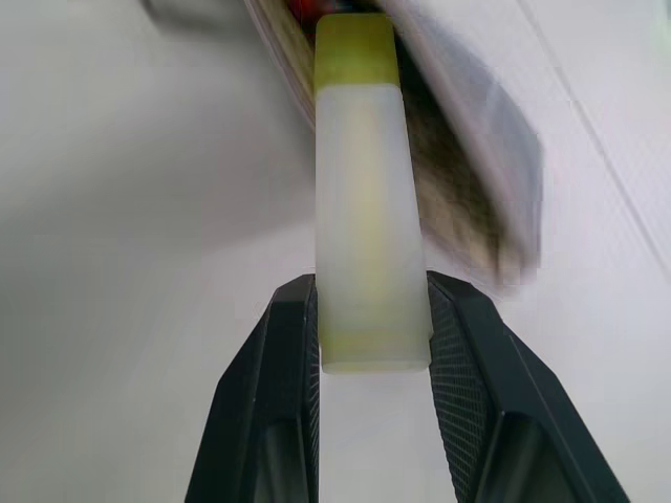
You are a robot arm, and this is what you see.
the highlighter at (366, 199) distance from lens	9.6 centimeters
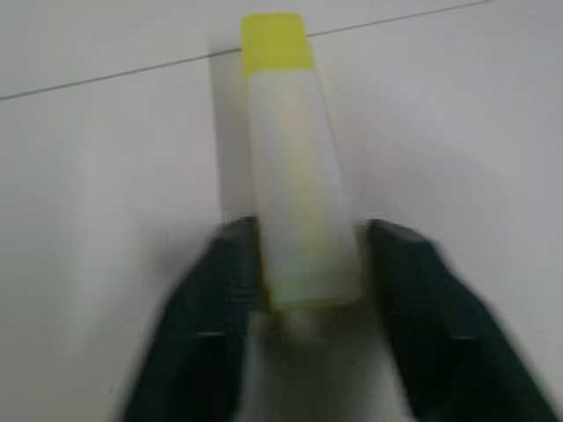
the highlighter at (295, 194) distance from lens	9.4 centimeters
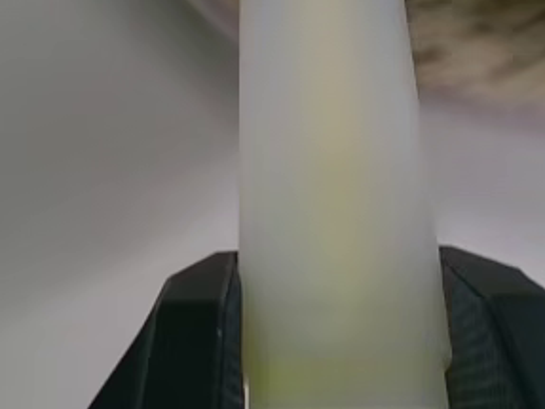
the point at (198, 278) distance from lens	8.2 centimeters
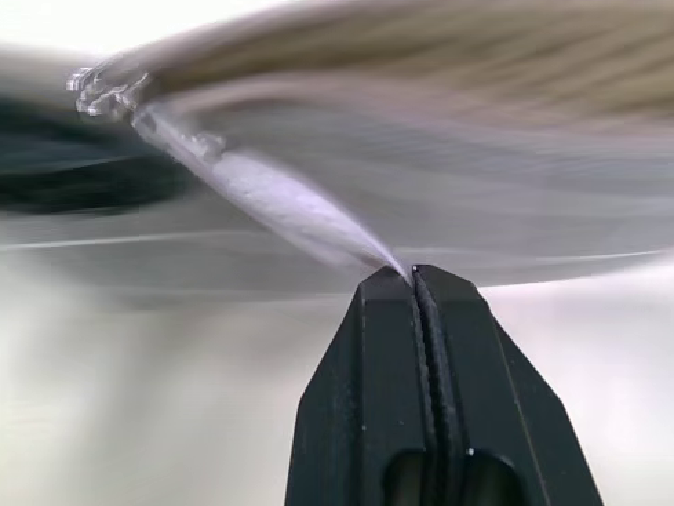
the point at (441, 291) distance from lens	7.9 centimeters
